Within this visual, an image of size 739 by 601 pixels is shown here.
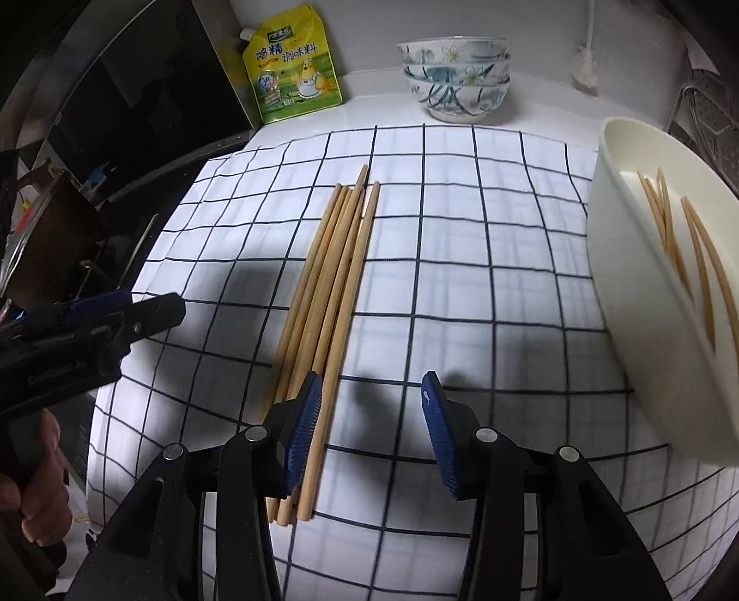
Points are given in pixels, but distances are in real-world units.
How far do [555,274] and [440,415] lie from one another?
0.438 feet

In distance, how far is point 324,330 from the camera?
165 millimetres

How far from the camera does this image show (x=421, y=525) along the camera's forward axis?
11.1cm

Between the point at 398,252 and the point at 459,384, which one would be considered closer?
the point at 459,384

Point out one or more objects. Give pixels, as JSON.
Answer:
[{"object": "cream plate", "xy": [647, 324]}]

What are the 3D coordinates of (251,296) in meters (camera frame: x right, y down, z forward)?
(-0.085, -0.013, 0.190)

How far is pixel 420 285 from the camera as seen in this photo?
0.559ft

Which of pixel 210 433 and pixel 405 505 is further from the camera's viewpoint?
pixel 210 433

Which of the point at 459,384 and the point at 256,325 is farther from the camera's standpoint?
the point at 256,325

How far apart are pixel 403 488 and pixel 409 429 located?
31 millimetres

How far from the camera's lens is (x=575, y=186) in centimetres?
18.8

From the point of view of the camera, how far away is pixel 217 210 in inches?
9.62

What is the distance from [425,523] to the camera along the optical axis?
0.365 feet

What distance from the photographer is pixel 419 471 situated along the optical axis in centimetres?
12.4

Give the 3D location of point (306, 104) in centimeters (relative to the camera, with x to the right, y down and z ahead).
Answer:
(-9.1, -29.7, 31.3)

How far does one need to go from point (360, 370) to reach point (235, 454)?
0.309 ft

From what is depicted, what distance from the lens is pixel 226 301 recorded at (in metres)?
0.192
